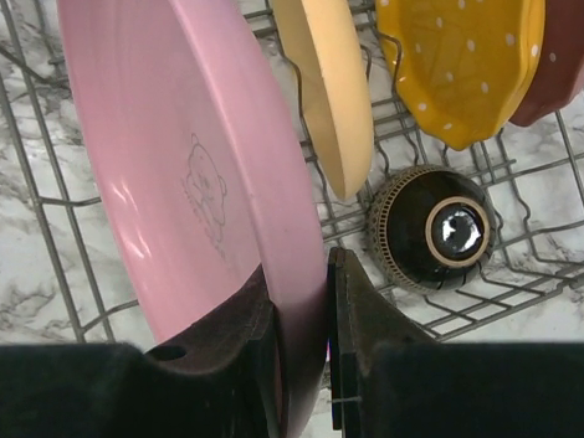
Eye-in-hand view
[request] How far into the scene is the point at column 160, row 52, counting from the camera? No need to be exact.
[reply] about 18 centimeters
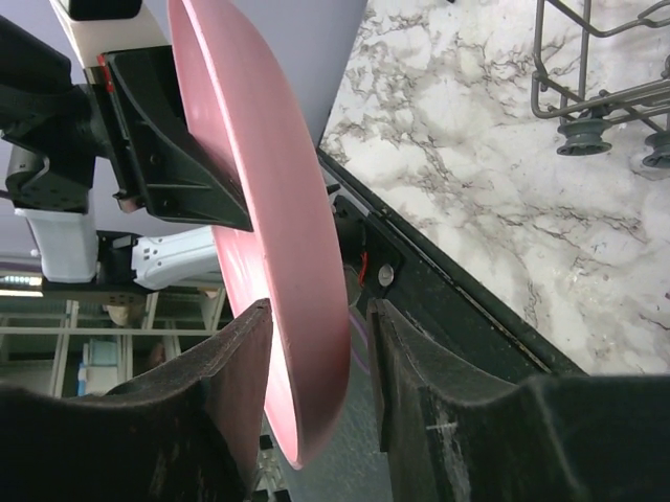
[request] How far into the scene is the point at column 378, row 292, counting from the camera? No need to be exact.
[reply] about 55 centimeters
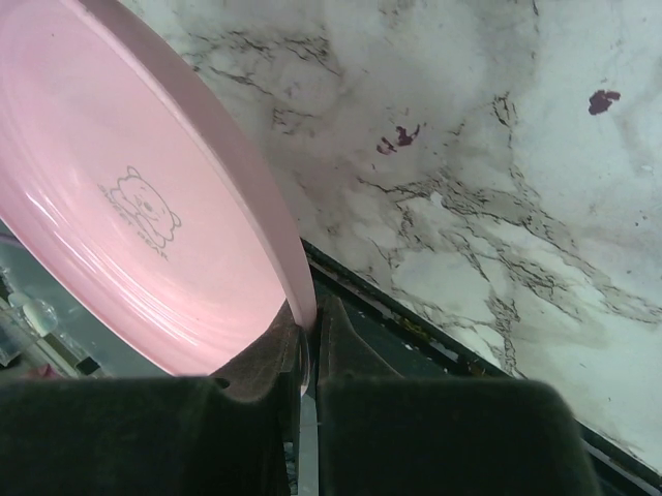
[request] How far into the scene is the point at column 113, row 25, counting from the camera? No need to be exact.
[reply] about 8 centimeters
